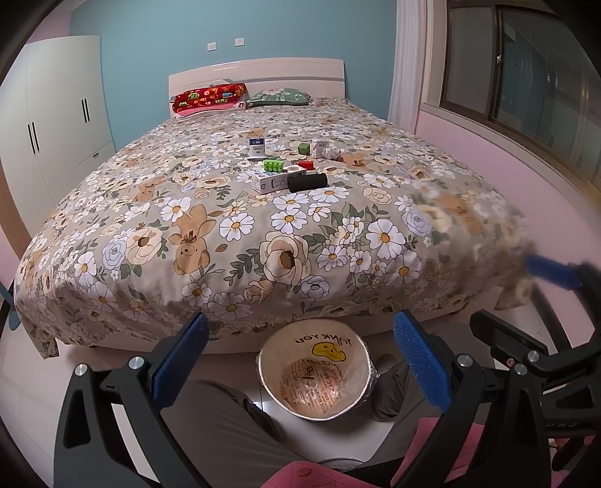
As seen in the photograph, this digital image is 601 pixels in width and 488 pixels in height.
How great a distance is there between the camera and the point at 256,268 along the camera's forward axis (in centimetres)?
37.2

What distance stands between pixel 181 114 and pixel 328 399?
6.975 ft

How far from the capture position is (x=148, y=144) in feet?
3.46

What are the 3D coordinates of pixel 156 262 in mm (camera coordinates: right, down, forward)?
(-258, 22, 345)

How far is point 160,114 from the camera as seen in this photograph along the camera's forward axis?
1783 mm

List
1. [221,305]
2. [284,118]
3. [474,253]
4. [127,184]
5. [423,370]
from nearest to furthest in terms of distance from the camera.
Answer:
1. [423,370]
2. [221,305]
3. [474,253]
4. [127,184]
5. [284,118]

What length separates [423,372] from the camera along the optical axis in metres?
0.08

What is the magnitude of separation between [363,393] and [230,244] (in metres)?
0.39

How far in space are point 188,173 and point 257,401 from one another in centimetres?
73.8

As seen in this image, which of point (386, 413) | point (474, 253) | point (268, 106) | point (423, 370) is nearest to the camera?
point (423, 370)

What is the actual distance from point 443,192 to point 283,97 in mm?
1661

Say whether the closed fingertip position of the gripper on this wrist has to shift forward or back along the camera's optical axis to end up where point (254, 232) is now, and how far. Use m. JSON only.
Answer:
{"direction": "forward", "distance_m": 0.253}

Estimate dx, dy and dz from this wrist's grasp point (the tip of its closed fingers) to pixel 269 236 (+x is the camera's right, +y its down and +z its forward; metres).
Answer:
(-0.057, -0.057, 0.251)

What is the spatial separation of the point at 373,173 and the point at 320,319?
39.4cm

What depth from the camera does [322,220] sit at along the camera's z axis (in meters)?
0.40

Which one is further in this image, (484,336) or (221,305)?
(221,305)

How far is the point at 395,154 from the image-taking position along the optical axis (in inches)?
28.03

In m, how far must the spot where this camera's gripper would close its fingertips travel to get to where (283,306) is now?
0.28

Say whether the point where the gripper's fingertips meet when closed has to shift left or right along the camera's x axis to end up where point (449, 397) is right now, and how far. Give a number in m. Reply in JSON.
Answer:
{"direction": "right", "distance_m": 0.050}

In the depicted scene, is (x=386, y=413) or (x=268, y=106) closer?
(x=386, y=413)

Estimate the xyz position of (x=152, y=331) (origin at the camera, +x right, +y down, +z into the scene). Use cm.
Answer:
(-33.3, 18.1, 40.7)

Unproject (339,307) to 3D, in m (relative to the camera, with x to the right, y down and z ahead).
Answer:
(0.071, 0.113, 0.439)

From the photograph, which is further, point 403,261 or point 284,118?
point 284,118

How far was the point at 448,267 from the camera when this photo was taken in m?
0.42

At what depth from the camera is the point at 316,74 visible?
1.78 m

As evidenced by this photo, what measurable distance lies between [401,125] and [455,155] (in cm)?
71.6

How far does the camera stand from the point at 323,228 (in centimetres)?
39.4
